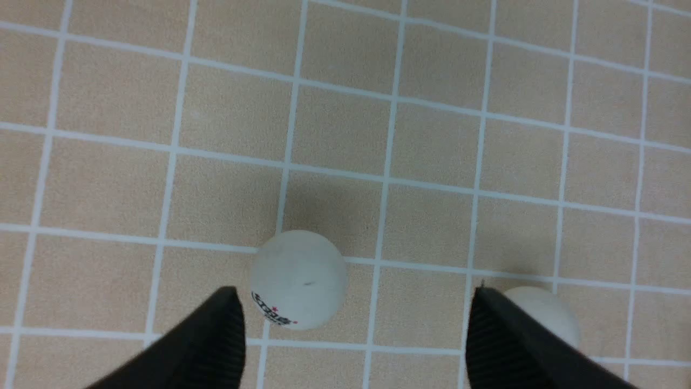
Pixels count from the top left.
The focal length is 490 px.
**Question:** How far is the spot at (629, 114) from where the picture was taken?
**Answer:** Around 10.7in.

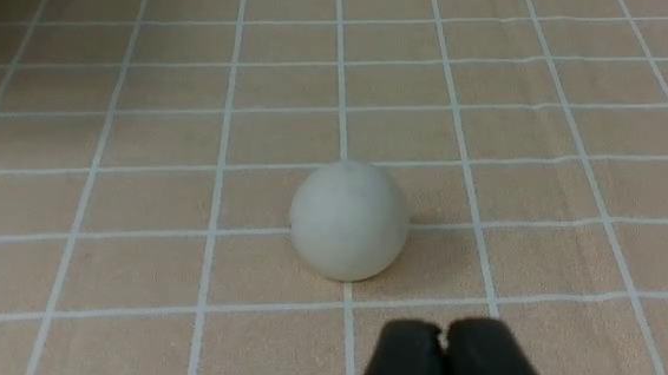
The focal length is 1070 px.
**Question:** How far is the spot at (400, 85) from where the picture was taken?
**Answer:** Around 18.3in.

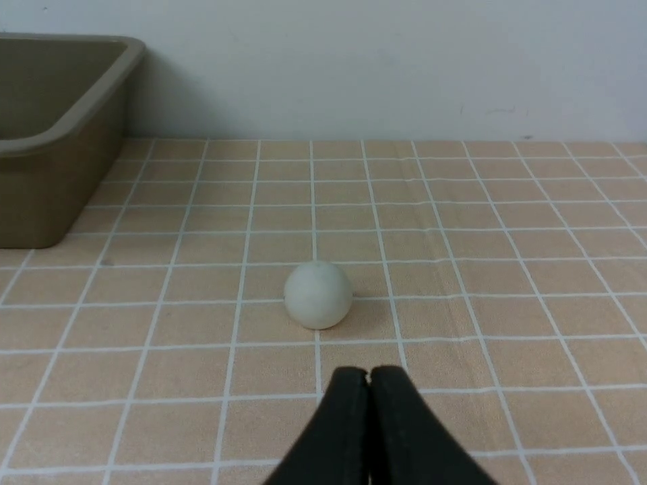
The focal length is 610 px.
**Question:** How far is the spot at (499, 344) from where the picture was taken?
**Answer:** Around 13.5in.

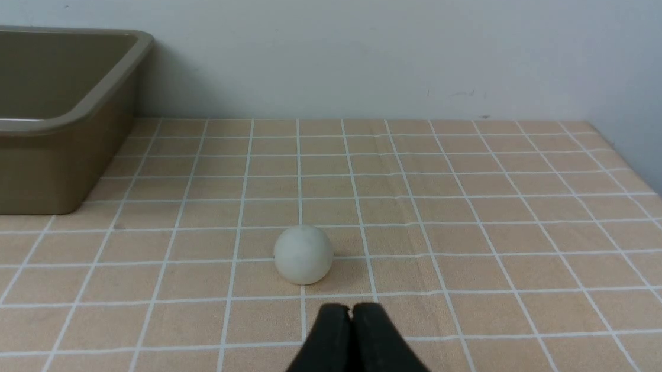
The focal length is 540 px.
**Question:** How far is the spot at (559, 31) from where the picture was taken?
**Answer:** Around 21.4in.

